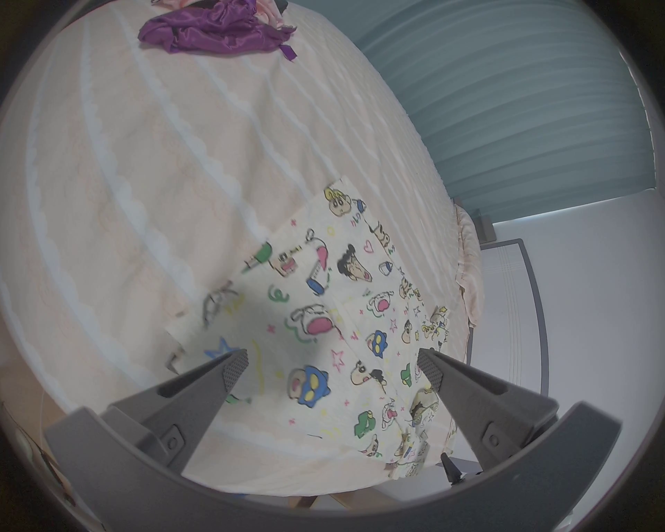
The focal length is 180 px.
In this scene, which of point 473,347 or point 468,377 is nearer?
point 468,377

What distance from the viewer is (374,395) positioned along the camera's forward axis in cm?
22.1

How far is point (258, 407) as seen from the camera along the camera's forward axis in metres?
0.124

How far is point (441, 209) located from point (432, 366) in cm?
85.3

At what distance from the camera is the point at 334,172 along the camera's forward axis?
0.799 ft

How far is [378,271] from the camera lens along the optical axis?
0.275 meters

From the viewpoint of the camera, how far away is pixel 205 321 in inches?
4.11

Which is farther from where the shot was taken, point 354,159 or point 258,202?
point 354,159

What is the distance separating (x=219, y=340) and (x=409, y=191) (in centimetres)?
51.8

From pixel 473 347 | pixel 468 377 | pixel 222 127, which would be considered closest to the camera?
pixel 468 377

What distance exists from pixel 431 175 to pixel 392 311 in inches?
31.42

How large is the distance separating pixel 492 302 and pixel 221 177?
1349mm

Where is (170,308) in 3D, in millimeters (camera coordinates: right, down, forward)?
(-116, 30, 101)

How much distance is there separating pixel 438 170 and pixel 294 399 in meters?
1.664

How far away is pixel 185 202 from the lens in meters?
0.116

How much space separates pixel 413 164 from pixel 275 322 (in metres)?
0.673

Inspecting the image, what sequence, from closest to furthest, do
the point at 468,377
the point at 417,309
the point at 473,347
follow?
the point at 468,377, the point at 417,309, the point at 473,347

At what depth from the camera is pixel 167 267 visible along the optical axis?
10.3cm

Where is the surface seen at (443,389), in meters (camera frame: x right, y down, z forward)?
(0.049, 0.053, 0.061)

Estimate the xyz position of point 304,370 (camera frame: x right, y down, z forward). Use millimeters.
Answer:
(-25, 97, 151)

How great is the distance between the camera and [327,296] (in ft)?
0.645

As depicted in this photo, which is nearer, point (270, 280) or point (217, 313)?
point (217, 313)

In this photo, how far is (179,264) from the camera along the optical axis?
0.110 meters
